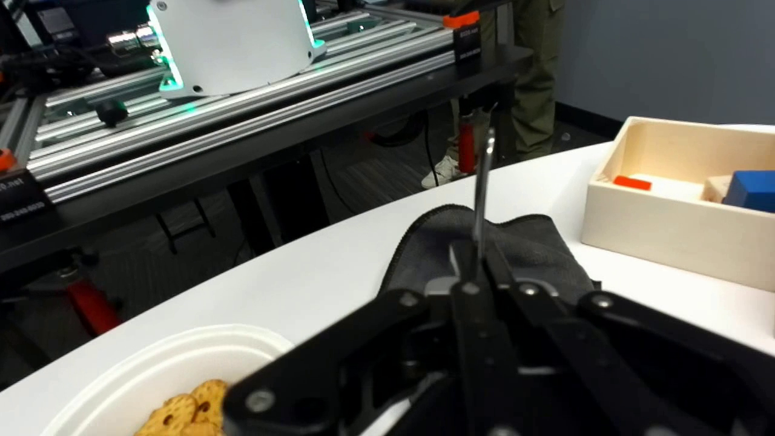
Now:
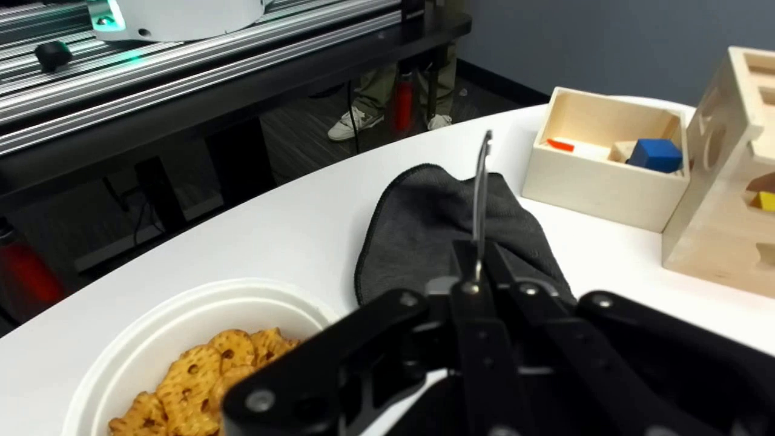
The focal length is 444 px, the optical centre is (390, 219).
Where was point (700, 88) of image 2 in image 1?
out of view
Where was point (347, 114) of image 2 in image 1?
[441, 163]
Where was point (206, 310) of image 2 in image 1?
[192, 358]
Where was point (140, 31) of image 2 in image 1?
[194, 88]
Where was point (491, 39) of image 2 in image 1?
[595, 80]
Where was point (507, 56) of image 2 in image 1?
[614, 97]
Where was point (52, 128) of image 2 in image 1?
[106, 176]
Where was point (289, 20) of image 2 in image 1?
[334, 67]
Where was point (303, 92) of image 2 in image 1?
[339, 136]
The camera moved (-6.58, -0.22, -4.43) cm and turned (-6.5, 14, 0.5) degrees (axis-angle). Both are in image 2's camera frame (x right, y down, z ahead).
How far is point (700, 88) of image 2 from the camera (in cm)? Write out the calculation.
In image 1: out of view, so can't triangulate
Depth by eye ≈ 149.2 cm
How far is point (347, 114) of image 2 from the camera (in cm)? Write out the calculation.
In image 1: (441, 163)
Lens distortion: small
Without the rotation = (441, 163) rotated by (6.5, -14, -0.5) degrees = (331, 110)
Disparity in x = 331 - 347 = -16 px
Pixels from centre = 331 - 390 = -59 px
Depth = (focal length * move right - pixels from centre * move ahead) / disparity = (444 * (-6.58) - (-59) * (-4.43)) / (-16) = (-2921.52 - 261.37) / (-16) = -3182.89 / (-16) = 198.9 cm
